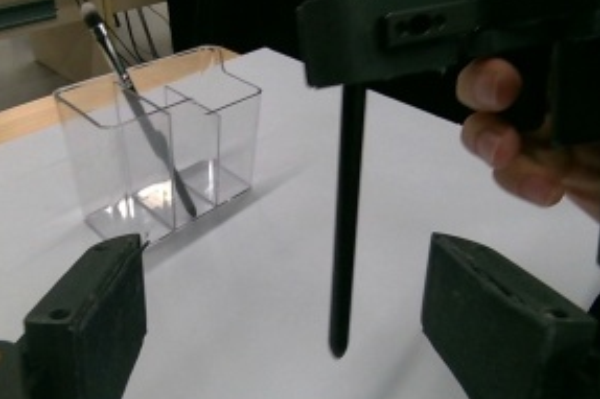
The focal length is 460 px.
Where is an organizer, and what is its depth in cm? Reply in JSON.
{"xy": [159, 141], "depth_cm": 27.4}
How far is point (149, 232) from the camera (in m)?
0.31
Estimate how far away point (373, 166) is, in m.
0.41
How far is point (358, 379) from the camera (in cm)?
25.4
